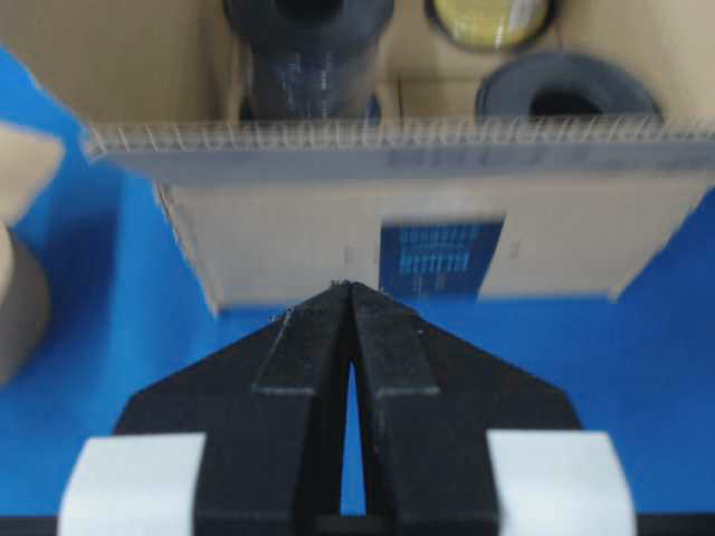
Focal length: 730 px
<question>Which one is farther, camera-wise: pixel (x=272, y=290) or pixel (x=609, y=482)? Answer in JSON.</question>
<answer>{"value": "pixel (x=272, y=290)"}</answer>
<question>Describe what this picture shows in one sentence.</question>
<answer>A dark two-fingered gripper points toward an open cardboard box with rolls of tape inside, resting on a blue surface.</answer>
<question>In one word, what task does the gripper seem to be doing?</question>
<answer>Packing</answer>
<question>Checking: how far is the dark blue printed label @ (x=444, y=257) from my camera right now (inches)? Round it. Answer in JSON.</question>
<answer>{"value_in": 13}</answer>
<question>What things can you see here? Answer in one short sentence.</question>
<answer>I can see an open cardboard box, rolls of tape, a blue surface and a dark gripper with white pads.</answer>
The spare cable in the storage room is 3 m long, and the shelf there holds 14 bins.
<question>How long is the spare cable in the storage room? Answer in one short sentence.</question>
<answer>The spare cable is 3 m long.</answer>
